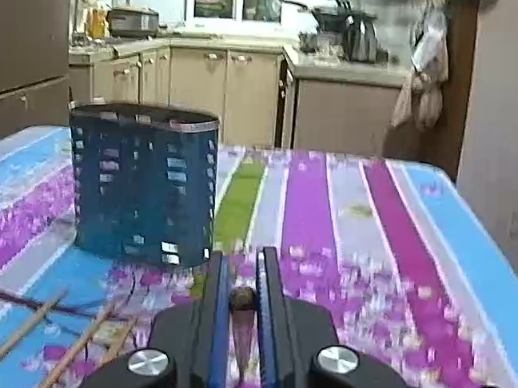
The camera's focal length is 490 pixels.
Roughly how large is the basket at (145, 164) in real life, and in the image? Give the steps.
Real size ≈ 15.6 cm
Edge pixels: (136, 260), (145, 105)
Size in pixels = √((145 - 136)² + (260 - 105)²) = 155 px
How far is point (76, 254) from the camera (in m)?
0.467
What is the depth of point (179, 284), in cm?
43.0
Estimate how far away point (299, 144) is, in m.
1.916
